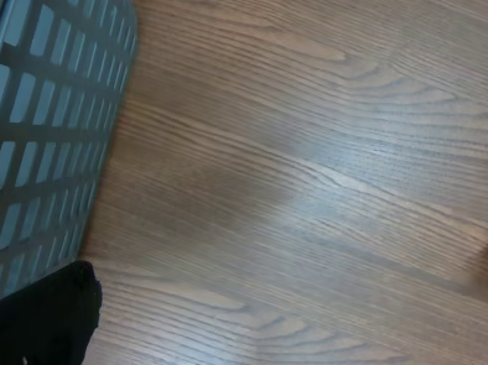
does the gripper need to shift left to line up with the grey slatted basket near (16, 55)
yes
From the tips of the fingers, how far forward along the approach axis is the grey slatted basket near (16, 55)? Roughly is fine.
12 cm
